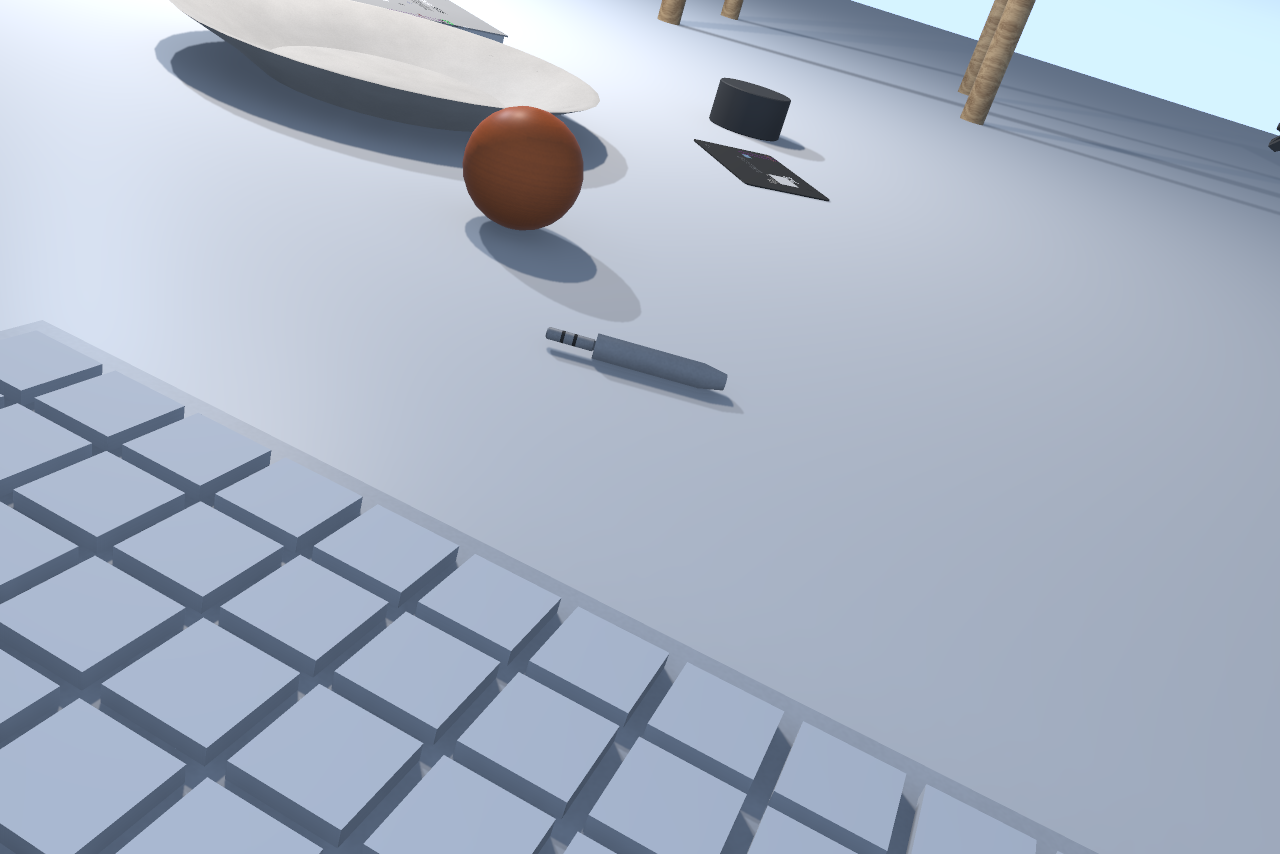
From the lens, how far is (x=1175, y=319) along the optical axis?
0.537m

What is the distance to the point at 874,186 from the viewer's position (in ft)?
2.092

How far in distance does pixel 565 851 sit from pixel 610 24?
102.2cm

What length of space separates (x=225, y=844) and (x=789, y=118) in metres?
0.764

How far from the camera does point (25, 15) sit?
44.0 centimetres

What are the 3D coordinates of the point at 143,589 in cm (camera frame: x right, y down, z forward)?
(-6.6, 2.2, 13.5)

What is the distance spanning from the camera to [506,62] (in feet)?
1.863

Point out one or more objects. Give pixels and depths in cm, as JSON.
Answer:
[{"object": "plate", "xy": [389, 61], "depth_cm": 54.6}, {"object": "plug", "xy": [644, 359], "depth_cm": 28.0}]

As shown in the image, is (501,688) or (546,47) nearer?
(501,688)

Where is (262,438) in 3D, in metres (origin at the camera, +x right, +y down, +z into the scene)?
(-0.067, 0.002, 0.179)

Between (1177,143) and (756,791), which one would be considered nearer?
(756,791)

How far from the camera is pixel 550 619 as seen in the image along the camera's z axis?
6.19 inches

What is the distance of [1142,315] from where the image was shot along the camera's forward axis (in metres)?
0.524

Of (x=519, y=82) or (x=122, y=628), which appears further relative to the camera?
(x=519, y=82)

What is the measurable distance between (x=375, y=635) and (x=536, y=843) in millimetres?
42

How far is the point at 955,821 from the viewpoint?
0.138 meters

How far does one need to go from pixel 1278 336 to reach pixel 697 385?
0.453 metres

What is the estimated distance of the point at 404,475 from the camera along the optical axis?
0.679ft
